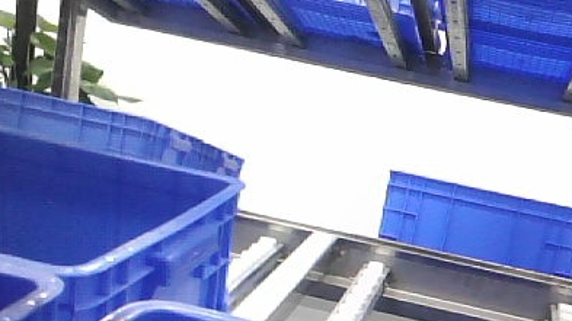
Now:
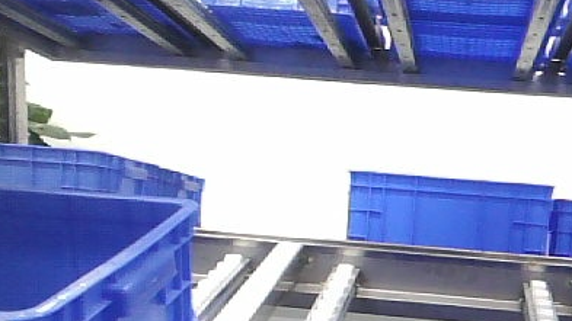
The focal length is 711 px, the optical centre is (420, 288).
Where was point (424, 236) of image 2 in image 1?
[455, 244]
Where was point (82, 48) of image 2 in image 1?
[142, 14]
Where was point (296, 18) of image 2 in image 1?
[356, 12]
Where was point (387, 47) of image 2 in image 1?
[442, 52]
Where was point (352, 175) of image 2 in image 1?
[392, 174]
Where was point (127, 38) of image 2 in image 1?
[187, 10]
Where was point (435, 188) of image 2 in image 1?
[473, 198]
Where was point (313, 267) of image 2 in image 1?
[344, 261]
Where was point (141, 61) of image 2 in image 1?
[198, 35]
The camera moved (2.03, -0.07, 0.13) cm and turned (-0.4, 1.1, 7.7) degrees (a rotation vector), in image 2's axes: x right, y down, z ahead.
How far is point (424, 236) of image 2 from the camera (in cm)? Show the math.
In image 1: (455, 244)
Lens distortion: small
Without the rotation = (455, 244) rotated by (0.4, -1.1, -7.7) degrees = (435, 236)
Shift in x = 435 - 424 = 11 px
Pixels from centre = 435 - 420 = 15 px
Depth = (focal length * move right - pixels from centre * move ahead) / shift = (711 * 2.03 - 15 * 0.13) / 11 = (1443.33 - 1.95) / 11 = 1441.38 / 11 = 131.0 cm
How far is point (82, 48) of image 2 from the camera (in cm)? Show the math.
In image 1: (142, 14)
Lens distortion: small
Without the rotation = (142, 14) rotated by (0.4, -1.1, -7.7) degrees = (90, 47)
Shift in x = 90 - 82 = 8 px, too small to triangulate
Depth by eye ~ 166.2 cm
